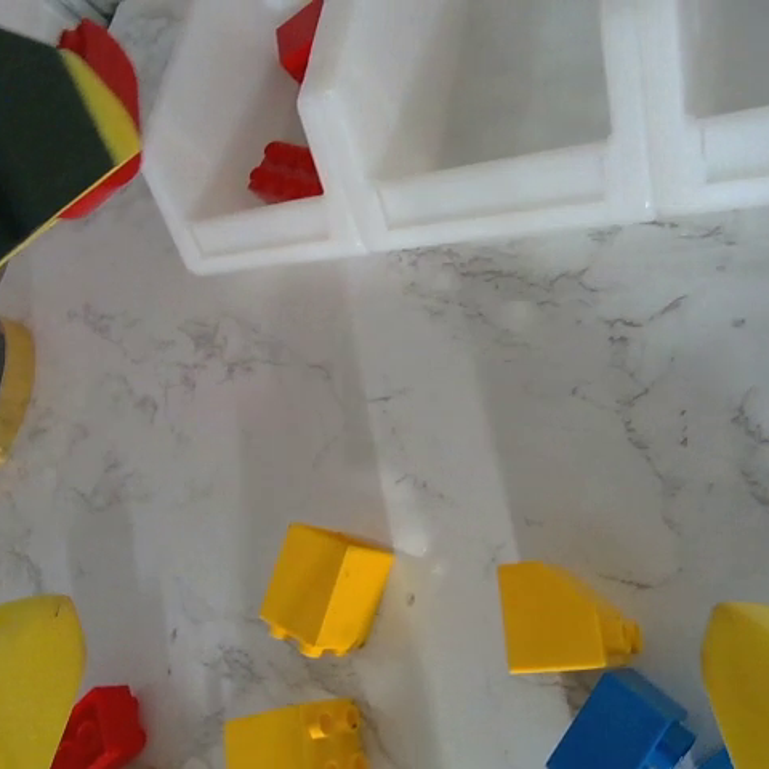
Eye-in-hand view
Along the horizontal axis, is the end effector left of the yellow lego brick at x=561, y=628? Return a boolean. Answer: true
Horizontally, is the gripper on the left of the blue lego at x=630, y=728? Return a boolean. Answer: true
